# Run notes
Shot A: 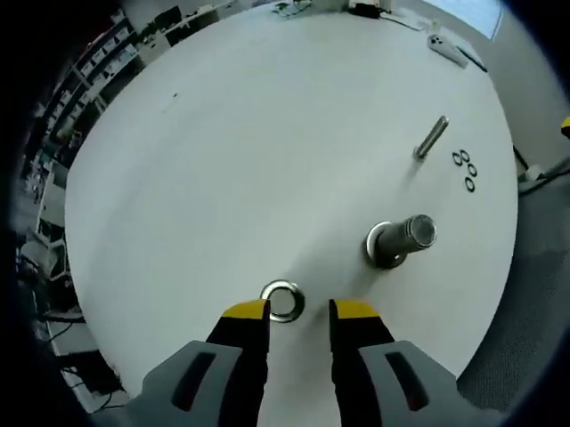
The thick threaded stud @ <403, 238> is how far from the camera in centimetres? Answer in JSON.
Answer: {"result_cm": 9.1}
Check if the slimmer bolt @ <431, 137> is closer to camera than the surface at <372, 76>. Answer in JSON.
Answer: {"result": true}
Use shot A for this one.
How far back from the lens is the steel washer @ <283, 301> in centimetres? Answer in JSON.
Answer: {"result_cm": 14.4}
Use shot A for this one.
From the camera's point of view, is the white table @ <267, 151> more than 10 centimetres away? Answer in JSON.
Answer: {"result": true}
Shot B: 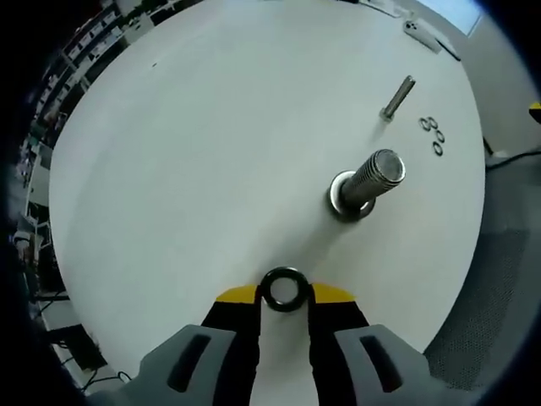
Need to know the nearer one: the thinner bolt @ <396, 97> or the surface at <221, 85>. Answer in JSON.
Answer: {"result": "thinner bolt @ <396, 97>"}
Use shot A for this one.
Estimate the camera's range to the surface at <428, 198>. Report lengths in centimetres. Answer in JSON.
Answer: {"result_cm": 15.5}
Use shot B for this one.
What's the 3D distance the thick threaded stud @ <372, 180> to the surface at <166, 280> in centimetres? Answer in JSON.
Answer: {"result_cm": 18.1}
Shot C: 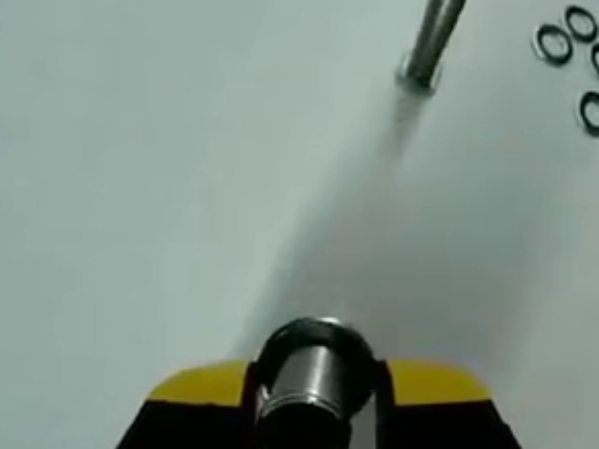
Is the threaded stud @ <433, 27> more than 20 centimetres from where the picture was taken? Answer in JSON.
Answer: {"result": false}
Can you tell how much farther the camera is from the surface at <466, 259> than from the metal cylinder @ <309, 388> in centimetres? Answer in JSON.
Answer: {"result_cm": 6.2}
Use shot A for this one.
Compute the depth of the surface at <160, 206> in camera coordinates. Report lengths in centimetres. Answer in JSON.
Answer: {"result_cm": 18.1}
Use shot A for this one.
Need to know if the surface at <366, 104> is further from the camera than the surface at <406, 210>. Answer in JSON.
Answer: {"result": true}
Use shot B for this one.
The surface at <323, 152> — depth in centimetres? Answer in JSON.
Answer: {"result_cm": 14.9}
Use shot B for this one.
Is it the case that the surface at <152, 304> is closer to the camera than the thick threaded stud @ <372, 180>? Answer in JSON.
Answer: {"result": false}
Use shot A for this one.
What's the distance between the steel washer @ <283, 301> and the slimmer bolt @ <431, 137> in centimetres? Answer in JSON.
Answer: {"result_cm": 19.5}
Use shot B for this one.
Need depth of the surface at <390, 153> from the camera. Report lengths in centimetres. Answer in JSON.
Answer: {"result_cm": 7.0}
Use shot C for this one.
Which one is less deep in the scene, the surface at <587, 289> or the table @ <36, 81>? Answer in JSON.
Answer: {"result": "surface at <587, 289>"}
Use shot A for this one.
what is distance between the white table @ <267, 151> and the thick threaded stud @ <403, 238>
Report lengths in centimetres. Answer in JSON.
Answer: {"result_cm": 15.1}
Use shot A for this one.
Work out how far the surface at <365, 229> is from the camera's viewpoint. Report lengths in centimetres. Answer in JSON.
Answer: {"result_cm": 15.4}
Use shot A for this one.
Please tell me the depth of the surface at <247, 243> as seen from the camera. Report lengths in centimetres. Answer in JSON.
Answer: {"result_cm": 16.0}
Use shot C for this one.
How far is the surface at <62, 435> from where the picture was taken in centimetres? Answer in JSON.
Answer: {"result_cm": 15.5}
